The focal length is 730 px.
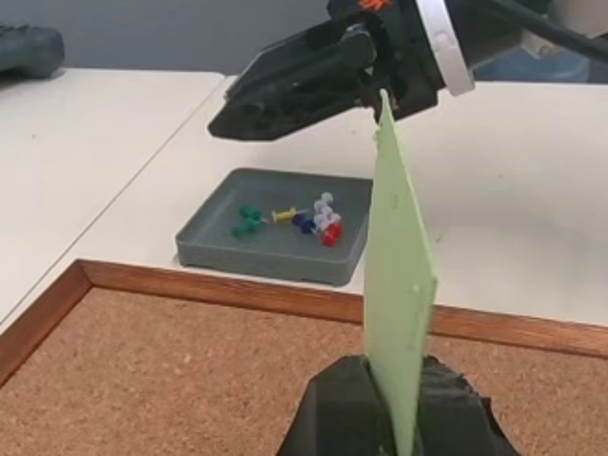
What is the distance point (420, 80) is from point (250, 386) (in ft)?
0.494

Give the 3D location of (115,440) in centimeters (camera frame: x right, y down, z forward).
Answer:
(-6.4, 7.2, 24.1)

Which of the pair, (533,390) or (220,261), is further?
(220,261)

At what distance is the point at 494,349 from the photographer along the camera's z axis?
0.902 ft

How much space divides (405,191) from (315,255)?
27.4cm

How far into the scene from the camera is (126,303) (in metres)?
0.314

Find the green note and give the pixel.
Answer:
(398,268)

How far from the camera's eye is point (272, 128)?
0.358m

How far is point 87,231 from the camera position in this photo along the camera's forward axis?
406 mm

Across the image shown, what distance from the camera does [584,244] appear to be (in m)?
0.359

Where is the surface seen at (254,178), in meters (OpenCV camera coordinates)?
(-0.029, -0.028, 0.427)

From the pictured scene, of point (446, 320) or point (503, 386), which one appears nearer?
point (503, 386)

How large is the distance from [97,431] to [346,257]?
0.148 metres

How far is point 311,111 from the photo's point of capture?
346mm

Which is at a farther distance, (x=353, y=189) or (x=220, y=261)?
(x=353, y=189)

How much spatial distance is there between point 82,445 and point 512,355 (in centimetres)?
15.9

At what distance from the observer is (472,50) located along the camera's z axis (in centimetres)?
30.6

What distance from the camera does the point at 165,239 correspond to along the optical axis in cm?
39.3
